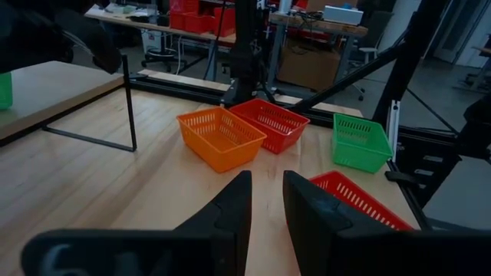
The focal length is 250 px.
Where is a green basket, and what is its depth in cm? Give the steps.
Position in the image: (362, 150)
Opposite edges: (332, 136), (392, 152)
Size in the image = √((392 − 332)² + (152 − 136)²) = 62 px
Physical size ≈ 12.5 cm
Distance from the camera = focal length × physical size ÷ size in the image = 250 × 12.5 ÷ 62 = 50.4 cm
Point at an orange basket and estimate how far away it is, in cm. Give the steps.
Position in the image: (222, 138)
Opposite edges: (181, 115), (251, 160)
Size in the image = √((251 − 181)² + (160 − 115)²) = 83 px
Physical size ≈ 17.4 cm
Distance from the camera = focal length × physical size ÷ size in the image = 250 × 17.4 ÷ 83 = 52.4 cm
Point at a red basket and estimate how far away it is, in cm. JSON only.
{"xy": [331, 181], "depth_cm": 41.7}
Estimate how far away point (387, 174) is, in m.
0.535
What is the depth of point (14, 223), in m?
0.322
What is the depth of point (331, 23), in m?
2.122
